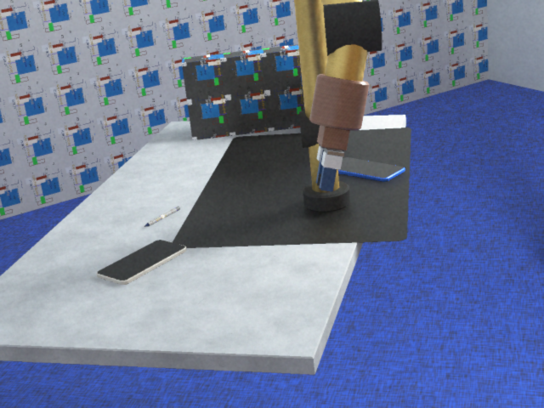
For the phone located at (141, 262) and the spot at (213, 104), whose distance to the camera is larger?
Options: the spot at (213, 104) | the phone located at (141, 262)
the spot at (213, 104)
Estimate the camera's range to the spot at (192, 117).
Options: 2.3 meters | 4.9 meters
2.3 meters
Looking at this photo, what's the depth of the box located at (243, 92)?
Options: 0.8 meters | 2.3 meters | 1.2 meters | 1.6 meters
2.3 meters
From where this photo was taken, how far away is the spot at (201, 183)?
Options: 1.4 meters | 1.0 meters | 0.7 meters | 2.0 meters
2.0 meters
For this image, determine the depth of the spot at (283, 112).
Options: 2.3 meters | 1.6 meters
2.3 meters
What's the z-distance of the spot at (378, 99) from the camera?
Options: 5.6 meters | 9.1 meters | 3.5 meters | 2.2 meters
5.6 meters
